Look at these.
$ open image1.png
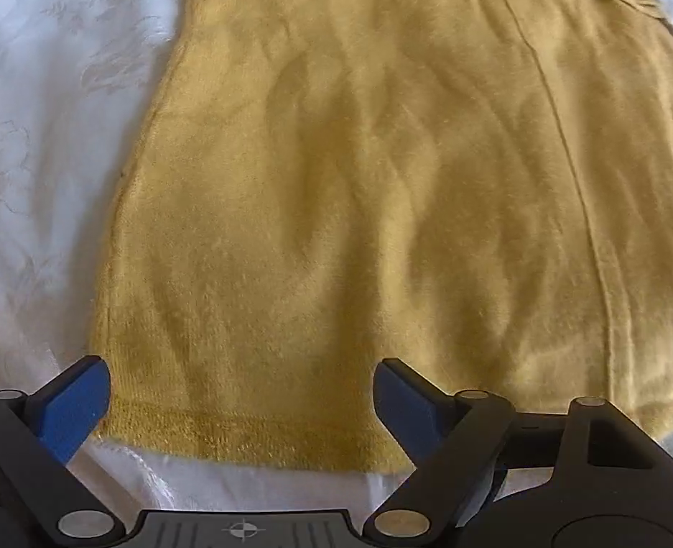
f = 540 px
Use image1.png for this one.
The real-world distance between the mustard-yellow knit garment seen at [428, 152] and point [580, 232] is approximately 81 millimeters.
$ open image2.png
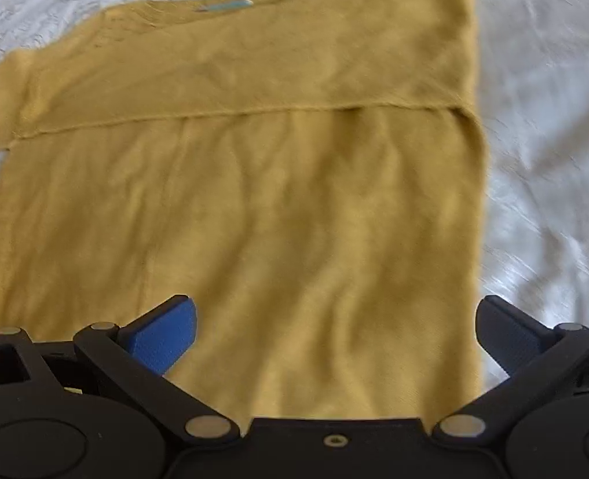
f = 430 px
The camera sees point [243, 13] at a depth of 323 millimeters.
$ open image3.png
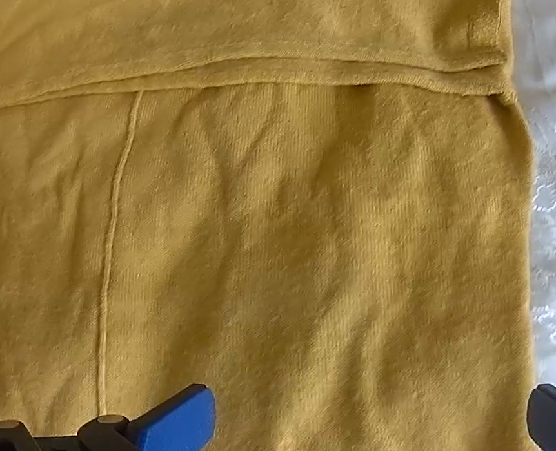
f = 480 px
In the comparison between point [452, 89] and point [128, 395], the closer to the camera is point [128, 395].
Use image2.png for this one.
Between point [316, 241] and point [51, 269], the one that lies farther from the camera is point [51, 269].
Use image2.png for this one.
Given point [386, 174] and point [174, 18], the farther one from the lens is point [174, 18].
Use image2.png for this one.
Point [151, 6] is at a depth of 369 millimeters.
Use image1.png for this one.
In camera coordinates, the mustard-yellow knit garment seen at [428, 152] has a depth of 230 millimeters.
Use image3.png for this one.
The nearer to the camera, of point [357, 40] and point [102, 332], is point [102, 332].
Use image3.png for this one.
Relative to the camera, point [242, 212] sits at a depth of 210 millimeters.
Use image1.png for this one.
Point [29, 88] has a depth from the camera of 204 millimeters.
